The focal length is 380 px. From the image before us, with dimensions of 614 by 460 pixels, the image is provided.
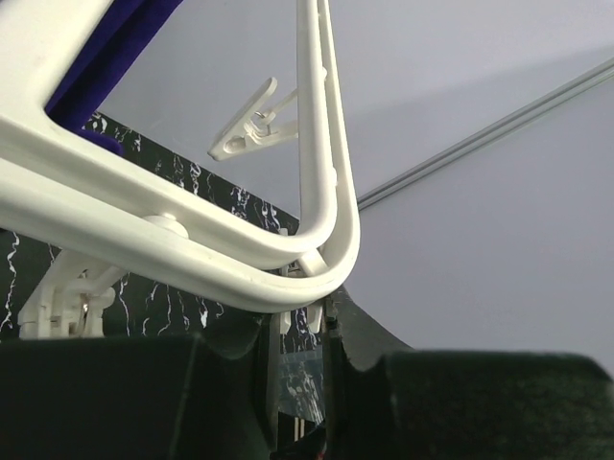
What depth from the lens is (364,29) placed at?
61.3 centimetres

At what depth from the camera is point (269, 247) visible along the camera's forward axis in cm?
9.1

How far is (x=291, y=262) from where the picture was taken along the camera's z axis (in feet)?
0.328

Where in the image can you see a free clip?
(251, 129)

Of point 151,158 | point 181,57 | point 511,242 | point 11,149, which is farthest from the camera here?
point 511,242

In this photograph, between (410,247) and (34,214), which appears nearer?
(34,214)

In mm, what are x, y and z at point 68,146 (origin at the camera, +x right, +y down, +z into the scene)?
(-42, -15, 65)

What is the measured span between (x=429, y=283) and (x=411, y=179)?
27.8cm

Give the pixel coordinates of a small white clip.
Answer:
(309, 309)

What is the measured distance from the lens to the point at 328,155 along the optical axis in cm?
13.4

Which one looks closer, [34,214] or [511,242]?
[34,214]

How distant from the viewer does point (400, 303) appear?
920 mm

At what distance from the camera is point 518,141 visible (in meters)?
0.879

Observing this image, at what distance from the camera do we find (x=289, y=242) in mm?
98

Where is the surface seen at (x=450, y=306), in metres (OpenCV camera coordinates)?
(0.325, 0.166, 0.852)

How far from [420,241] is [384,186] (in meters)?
0.187

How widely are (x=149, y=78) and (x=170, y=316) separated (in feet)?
1.273

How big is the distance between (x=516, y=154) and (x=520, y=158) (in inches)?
0.54

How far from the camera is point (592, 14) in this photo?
2.266 ft
